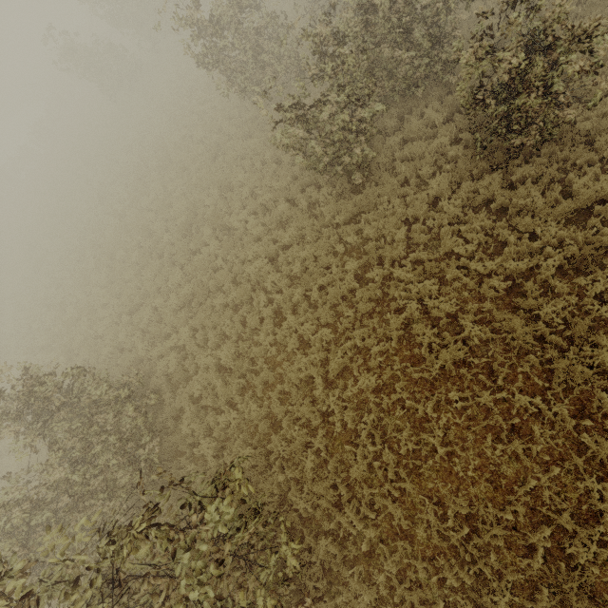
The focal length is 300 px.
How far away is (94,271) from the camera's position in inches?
644

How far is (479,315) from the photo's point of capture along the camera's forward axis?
7160 mm

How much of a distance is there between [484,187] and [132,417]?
12.6 m

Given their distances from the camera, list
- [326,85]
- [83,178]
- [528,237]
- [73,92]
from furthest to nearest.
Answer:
[73,92]
[83,178]
[326,85]
[528,237]

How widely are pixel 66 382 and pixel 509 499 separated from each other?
1678 cm

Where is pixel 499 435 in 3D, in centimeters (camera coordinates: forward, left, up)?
(640, -411, -277)

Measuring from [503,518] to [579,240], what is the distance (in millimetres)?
6072

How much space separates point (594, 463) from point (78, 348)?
18.4 metres

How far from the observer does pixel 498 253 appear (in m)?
7.81

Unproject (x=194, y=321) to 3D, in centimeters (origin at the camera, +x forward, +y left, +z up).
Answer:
(1127, 407, -65)

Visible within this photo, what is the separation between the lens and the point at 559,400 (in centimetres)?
619

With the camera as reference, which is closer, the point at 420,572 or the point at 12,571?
the point at 12,571

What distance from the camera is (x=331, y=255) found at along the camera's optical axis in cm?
976

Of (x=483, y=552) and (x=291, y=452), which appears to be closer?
(x=483, y=552)

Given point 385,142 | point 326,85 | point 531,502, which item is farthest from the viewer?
point 326,85

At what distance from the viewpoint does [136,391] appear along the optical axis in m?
11.0

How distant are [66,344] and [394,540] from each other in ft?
51.1

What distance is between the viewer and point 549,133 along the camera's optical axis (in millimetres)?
6836

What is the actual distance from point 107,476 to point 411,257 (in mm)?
10379

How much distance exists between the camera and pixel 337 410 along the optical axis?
7.73 metres

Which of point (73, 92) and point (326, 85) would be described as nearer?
point (326, 85)

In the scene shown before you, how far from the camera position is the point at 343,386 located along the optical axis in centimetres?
823

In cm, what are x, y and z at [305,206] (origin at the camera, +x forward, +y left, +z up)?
(1140, -5, 365)
